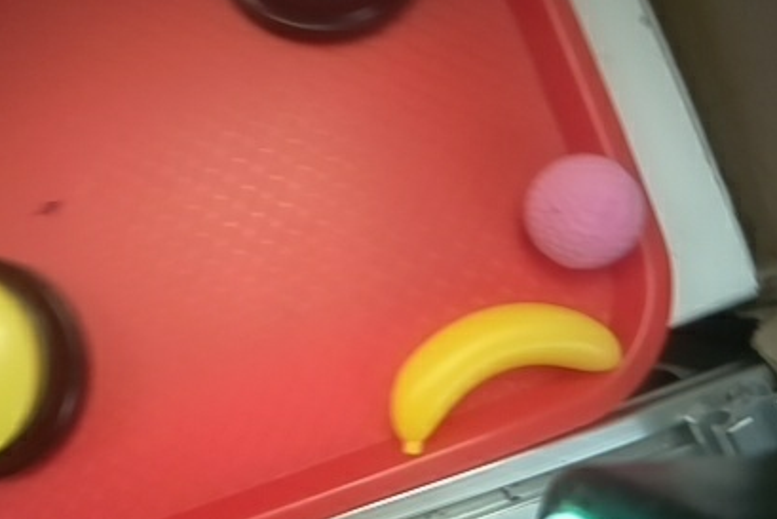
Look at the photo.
1. Judging from the image, how far is the small pink ball located at column 582, row 211 from the yellow banana toy located at column 500, row 365? In centimetres, please. Reply in plain English.
Looks like 6.1 cm.
2. Can I get the width of the small pink ball? In centimetres, please. Reply in plain English.
4.3 cm wide.
3. Give me the depth of the yellow banana toy. In centimetres, please. Reply in plain English.
That's 22.8 cm.
